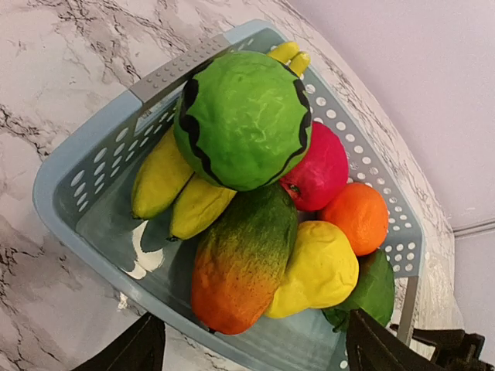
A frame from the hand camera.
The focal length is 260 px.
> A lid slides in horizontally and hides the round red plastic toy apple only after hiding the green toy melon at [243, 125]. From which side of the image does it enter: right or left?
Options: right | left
left
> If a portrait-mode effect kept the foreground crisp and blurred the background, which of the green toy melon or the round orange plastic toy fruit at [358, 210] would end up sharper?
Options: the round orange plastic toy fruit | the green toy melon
the green toy melon
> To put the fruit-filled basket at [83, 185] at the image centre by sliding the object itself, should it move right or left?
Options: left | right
right
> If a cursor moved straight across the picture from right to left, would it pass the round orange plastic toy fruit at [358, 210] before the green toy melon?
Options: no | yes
yes
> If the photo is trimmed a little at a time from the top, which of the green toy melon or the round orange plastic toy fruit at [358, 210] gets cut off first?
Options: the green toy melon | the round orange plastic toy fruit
the green toy melon
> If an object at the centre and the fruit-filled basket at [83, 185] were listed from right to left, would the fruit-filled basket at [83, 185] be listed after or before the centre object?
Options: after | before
after
